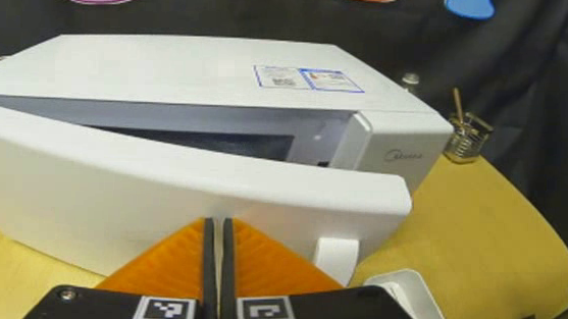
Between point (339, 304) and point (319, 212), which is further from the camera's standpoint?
point (319, 212)

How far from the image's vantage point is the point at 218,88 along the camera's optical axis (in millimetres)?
212

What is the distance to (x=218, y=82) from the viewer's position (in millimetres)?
221

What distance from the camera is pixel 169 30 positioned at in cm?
53.5

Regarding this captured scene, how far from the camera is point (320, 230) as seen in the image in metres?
0.157

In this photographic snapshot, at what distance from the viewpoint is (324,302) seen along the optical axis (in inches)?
3.29

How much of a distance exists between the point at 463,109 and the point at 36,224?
0.859 meters

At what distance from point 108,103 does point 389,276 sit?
0.355 metres

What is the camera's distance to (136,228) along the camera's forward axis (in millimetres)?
170

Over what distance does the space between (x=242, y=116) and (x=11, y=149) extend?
0.140m

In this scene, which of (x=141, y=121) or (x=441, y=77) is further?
(x=441, y=77)

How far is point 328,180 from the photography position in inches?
5.91

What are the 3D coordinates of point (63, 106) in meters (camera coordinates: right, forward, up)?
(-0.137, 0.167, 0.034)

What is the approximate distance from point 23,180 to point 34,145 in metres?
0.048

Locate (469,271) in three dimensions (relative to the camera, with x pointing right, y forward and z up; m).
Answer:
(0.266, 0.378, -0.188)

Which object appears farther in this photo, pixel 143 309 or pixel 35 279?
pixel 35 279

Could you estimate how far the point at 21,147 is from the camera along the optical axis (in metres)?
0.127
